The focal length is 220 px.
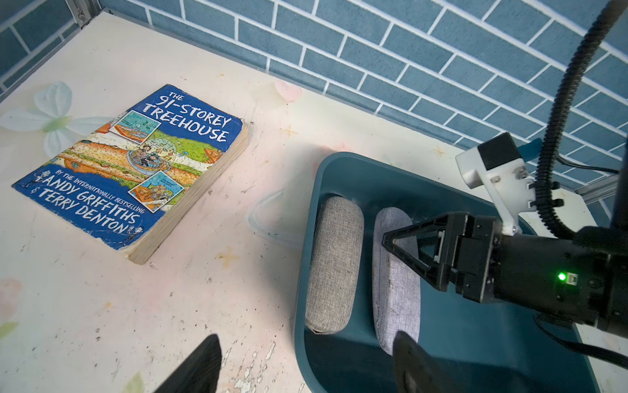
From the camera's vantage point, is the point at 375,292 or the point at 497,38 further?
the point at 497,38

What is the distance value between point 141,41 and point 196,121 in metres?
0.206

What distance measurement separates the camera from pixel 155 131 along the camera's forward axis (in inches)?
10.55

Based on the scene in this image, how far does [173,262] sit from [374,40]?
0.438 metres

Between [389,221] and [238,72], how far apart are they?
35.0cm

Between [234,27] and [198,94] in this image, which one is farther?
[234,27]

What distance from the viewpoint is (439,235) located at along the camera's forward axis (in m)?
0.192

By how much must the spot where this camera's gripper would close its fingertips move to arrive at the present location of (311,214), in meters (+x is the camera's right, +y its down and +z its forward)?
(0.004, -0.045, 0.130)

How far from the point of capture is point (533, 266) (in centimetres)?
14.8

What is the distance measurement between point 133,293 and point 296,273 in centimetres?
16.6

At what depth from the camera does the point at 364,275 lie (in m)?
0.293

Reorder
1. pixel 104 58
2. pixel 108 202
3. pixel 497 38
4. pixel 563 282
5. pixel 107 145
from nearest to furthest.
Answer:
1. pixel 563 282
2. pixel 108 202
3. pixel 107 145
4. pixel 104 58
5. pixel 497 38

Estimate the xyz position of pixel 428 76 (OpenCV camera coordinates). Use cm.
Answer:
(22.8, -23.2, 41.3)

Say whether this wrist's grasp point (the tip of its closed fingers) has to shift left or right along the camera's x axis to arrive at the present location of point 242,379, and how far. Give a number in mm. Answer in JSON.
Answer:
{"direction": "left", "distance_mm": 63}

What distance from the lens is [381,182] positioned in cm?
30.9

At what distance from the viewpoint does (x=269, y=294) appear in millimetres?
252

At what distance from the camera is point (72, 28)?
38.0 centimetres

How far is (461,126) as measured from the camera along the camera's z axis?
19.32 inches

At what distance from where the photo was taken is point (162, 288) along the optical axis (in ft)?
0.741

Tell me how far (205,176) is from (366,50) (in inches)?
13.73

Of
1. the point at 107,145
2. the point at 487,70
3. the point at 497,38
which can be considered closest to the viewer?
the point at 107,145

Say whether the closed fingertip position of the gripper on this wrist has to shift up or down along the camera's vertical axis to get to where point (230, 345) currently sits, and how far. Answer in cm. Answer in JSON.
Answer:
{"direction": "down", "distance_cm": 7.8}

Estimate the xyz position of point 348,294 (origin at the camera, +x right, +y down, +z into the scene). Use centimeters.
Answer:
(4.4, 8.7, 23.9)

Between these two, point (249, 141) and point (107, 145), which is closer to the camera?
point (107, 145)

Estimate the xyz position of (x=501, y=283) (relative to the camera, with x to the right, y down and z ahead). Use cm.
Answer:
(14.1, 5.0, 15.9)

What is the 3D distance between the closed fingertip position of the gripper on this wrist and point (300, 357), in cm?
9.4

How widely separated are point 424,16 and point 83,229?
19.87 inches
